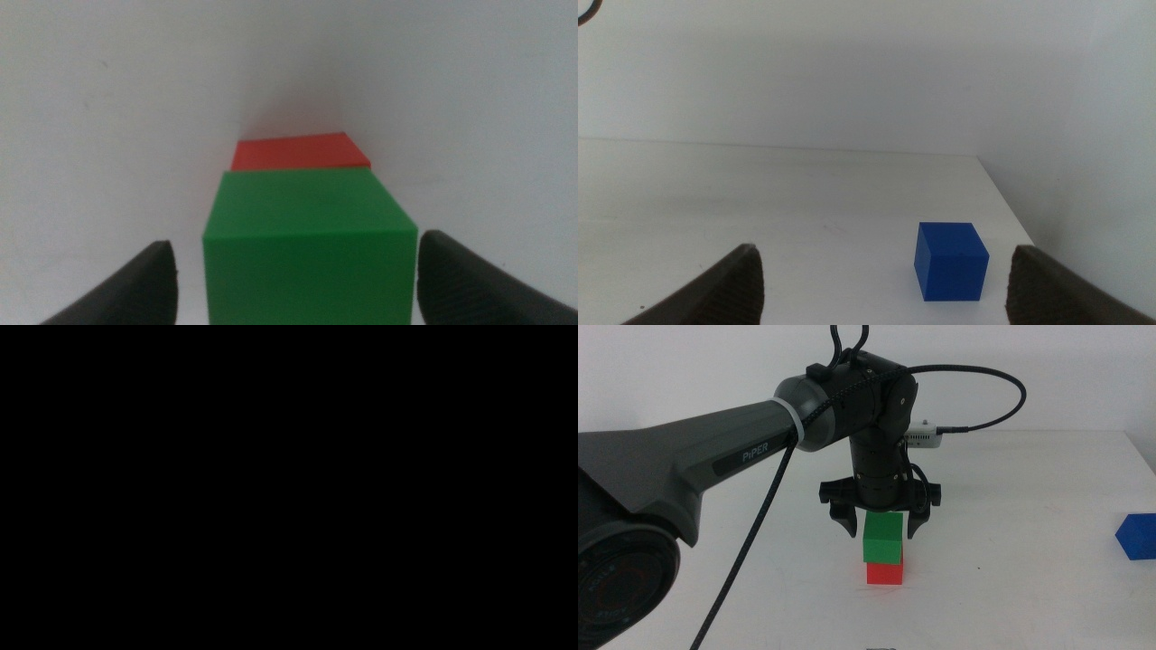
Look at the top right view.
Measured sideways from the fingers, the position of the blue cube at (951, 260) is 0.06 m to the right.
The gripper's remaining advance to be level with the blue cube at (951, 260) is 0.19 m.
